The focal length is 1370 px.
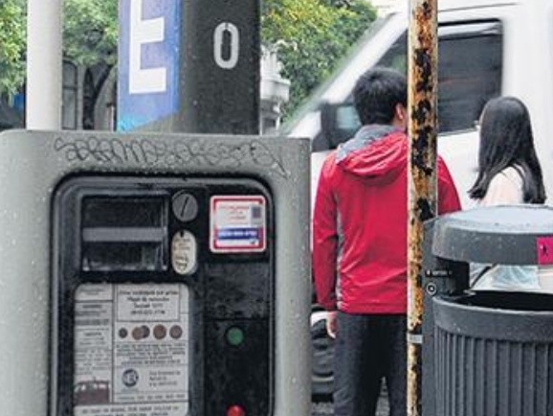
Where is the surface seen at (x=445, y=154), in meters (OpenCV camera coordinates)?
(1.06, -0.33, 8.68)

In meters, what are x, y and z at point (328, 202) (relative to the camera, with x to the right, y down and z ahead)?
(0.20, -0.02, 5.30)

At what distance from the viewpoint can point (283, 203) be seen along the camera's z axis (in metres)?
2.82

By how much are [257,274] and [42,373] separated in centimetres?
48

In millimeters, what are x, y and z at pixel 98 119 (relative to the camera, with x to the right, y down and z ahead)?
(-5913, -2932, 45294)

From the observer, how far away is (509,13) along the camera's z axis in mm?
8604

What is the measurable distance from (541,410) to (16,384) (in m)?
1.40

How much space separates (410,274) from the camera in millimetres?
4070

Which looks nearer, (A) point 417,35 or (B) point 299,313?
(B) point 299,313

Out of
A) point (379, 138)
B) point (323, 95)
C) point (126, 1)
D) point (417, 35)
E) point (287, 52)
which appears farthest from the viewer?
point (287, 52)

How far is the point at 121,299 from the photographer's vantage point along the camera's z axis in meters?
2.72

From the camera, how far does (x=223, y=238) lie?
2.78m

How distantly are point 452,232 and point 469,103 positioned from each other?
530cm

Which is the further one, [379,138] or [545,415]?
[379,138]

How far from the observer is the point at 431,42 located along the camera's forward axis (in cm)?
403

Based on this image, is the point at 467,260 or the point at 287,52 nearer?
the point at 467,260

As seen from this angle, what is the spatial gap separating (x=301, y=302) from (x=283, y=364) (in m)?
0.13

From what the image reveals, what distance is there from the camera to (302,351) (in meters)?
2.86

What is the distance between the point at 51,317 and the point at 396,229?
8.79 ft

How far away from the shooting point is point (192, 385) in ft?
9.15

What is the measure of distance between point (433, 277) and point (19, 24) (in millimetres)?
33303

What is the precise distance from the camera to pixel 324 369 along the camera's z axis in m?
7.92

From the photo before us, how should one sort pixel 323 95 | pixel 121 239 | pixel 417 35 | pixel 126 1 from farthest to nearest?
1. pixel 323 95
2. pixel 417 35
3. pixel 126 1
4. pixel 121 239
